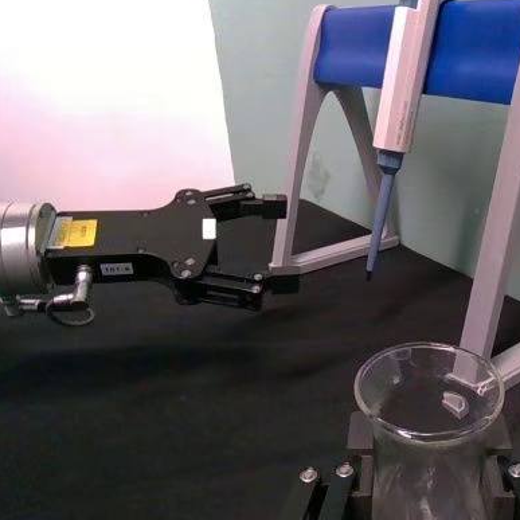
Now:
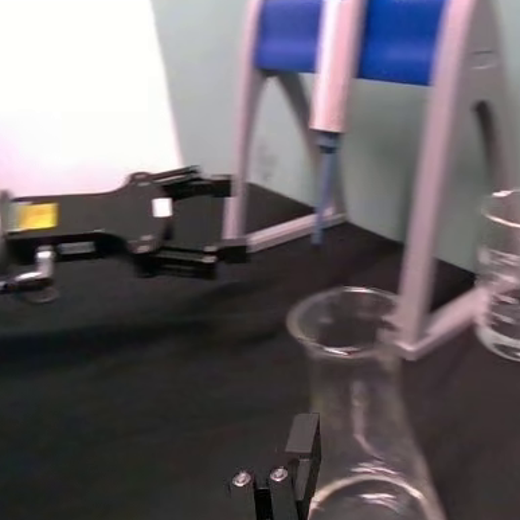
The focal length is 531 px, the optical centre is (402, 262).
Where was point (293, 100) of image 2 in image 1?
[353, 115]
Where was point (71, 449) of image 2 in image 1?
[97, 488]
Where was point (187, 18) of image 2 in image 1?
[248, 31]
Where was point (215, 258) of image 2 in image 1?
[263, 287]
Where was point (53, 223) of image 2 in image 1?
[94, 242]
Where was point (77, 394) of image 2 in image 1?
[109, 423]
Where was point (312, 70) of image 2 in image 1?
[375, 85]
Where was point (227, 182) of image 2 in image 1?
[280, 204]
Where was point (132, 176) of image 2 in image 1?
[180, 193]
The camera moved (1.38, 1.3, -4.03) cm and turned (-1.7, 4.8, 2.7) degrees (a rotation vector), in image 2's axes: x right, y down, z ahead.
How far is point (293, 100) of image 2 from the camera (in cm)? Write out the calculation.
Same point in image 1: (353, 115)
Lens distortion: small
With the camera's turn undone = (353, 115) rotated by (1.7, -4.8, -2.7) degrees = (300, 100)
Shift in x = 300 - 293 = 7 px, too small to triangulate
Depth by eye ~ 61.2 cm
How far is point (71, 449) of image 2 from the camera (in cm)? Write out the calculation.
Same point in image 1: (97, 488)
Lens distortion: small
With the camera's turn undone = (97, 488) rotated by (1.7, -4.8, -2.7) degrees = (51, 497)
Shift in y = 497 - 449 = 48 px
Pixels from centre = 497 - 262 = 235 px
Depth = (focal length * move down - pixels from centre * move ahead) / shift = (531 * 1.3 - 235 * (-4.03)) / 48 = (690.3 - (-947.05)) / 48 = 1637.35 / 48 = 34.1 cm
